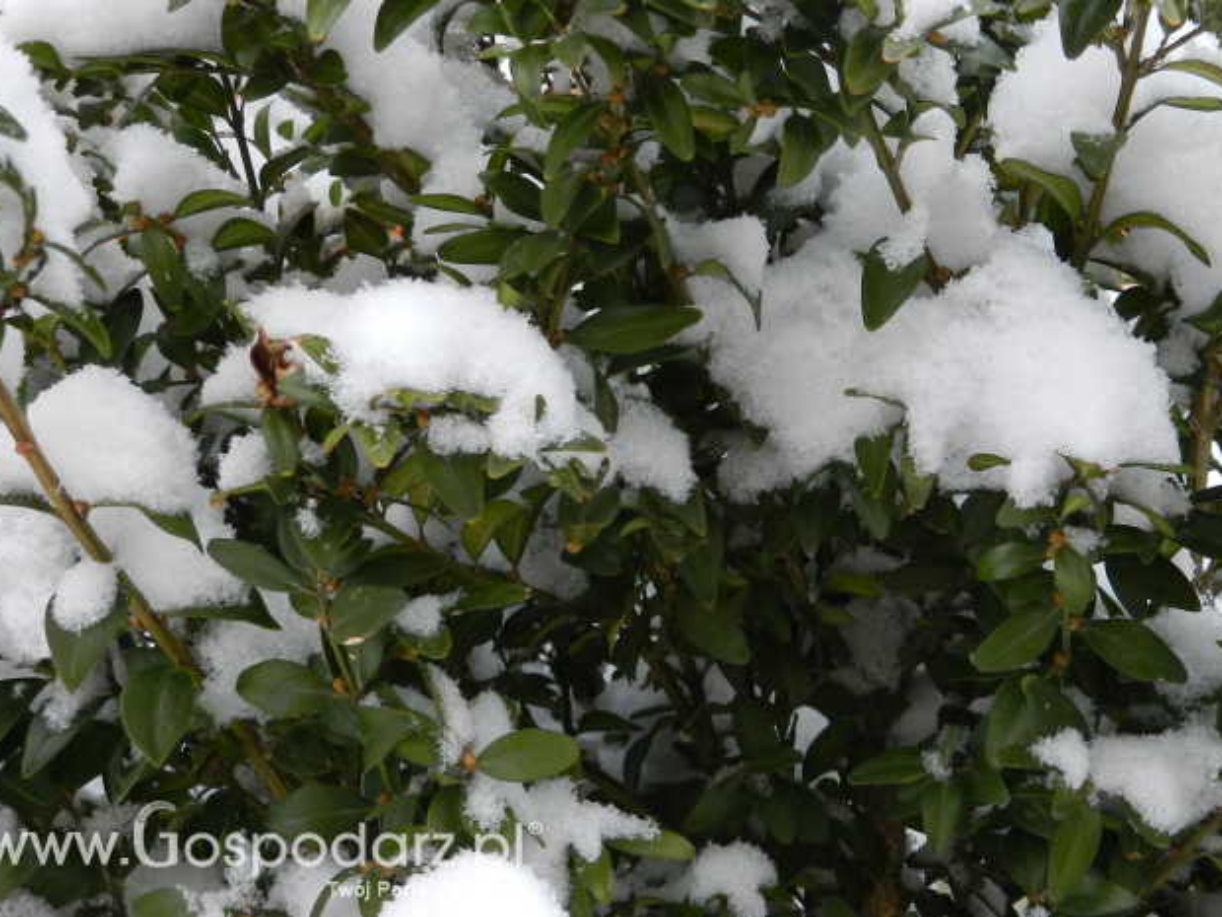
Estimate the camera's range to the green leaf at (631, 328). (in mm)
311 millimeters

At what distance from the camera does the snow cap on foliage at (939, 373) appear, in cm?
31.8 centimeters

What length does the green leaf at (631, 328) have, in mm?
22 millimeters

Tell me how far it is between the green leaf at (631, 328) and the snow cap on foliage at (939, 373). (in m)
0.052 meters

